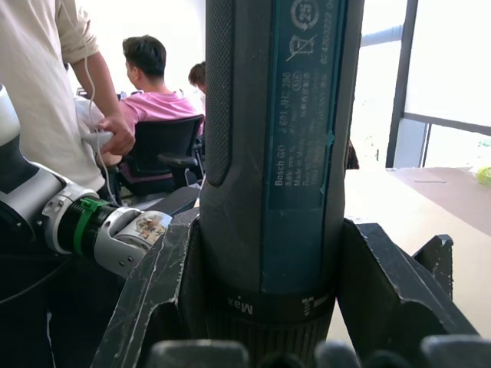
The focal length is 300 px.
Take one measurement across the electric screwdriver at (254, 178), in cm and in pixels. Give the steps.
Real span ≈ 3.2 cm
Endpoints: (206, 177), (343, 181)
Apparent span = √((343 − 206)² + (181 − 177)²) = 137 px
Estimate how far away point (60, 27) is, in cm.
74.5
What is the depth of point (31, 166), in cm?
29.0
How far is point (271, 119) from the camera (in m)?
0.06
